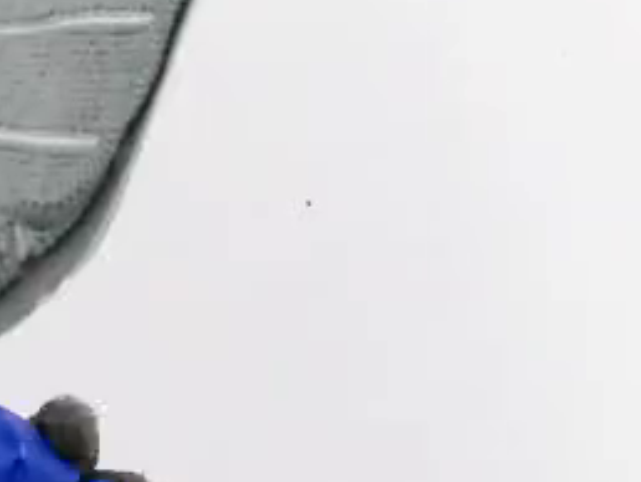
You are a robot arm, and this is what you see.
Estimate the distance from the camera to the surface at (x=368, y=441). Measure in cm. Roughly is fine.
15
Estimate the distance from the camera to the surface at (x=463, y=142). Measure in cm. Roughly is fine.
16
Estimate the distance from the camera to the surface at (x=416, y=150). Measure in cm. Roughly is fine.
17
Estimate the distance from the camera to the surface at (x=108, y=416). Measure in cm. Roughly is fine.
19
